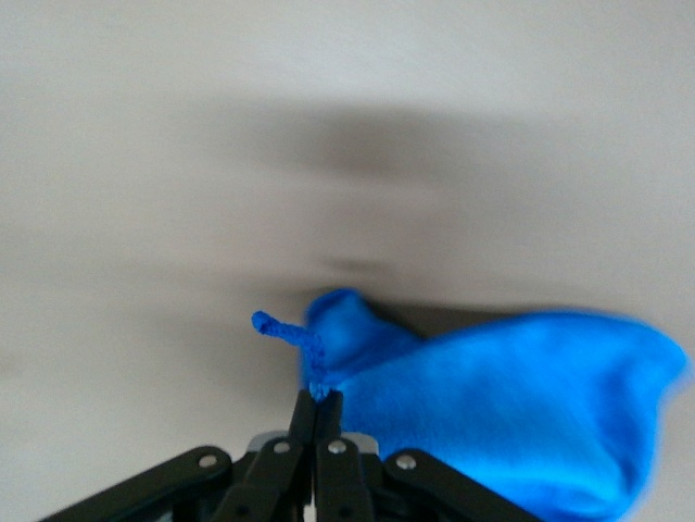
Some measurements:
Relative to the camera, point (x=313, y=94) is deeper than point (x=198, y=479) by 13 centimetres.
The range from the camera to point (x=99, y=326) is 29 centimetres.
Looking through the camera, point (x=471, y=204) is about 25 centimetres away.
